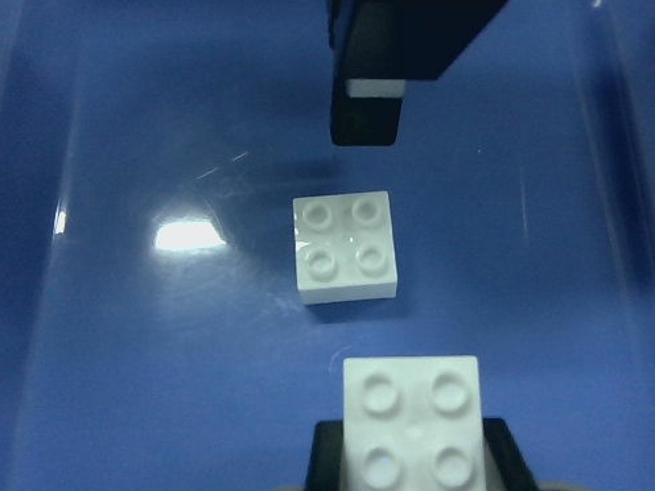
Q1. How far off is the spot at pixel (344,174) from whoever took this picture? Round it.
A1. ~23 cm

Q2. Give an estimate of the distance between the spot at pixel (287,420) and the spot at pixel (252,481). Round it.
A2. ~2 cm

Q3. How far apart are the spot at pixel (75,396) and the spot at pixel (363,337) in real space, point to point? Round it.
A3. ~10 cm

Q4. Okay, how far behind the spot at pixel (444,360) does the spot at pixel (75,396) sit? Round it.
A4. ~7 cm

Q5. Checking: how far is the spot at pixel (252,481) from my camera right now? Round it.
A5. ~20 cm

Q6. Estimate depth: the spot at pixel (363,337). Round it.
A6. ~21 cm

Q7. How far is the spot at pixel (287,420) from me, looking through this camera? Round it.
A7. ~20 cm

